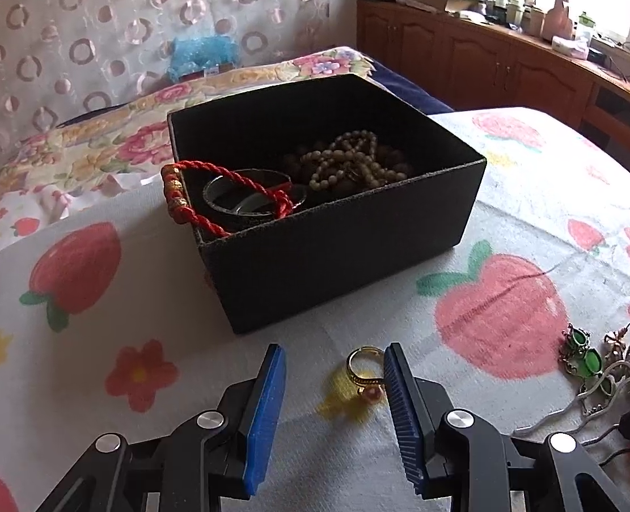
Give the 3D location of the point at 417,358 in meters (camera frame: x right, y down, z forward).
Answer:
(0.043, 0.043, 0.138)

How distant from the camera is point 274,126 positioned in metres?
0.21

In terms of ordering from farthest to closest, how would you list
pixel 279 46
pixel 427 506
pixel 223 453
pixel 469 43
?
1. pixel 279 46
2. pixel 469 43
3. pixel 427 506
4. pixel 223 453

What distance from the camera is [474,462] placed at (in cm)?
5.8

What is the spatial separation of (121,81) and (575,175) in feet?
6.58

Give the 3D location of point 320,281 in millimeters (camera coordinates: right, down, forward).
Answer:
(2, 11, 145)

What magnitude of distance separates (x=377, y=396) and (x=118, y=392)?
0.371 feet

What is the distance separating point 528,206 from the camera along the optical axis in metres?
0.21

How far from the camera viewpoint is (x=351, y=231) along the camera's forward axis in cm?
13.2

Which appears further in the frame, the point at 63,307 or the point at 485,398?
the point at 63,307

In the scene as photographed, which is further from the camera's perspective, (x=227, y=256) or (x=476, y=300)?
(x=476, y=300)

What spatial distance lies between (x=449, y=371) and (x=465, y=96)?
63.19 inches

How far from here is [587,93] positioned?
0.83 metres

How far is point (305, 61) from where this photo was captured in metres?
1.20

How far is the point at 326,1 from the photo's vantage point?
1.66m

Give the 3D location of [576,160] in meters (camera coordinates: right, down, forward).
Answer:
(0.249, -0.095, 0.257)

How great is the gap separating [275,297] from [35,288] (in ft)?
0.55

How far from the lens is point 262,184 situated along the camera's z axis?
0.21 metres

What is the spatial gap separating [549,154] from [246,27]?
1.90 meters

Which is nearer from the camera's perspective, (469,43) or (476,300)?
(476,300)

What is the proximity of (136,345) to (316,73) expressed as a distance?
1230mm

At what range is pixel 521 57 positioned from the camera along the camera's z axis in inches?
40.16

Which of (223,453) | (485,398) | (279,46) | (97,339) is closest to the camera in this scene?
(223,453)
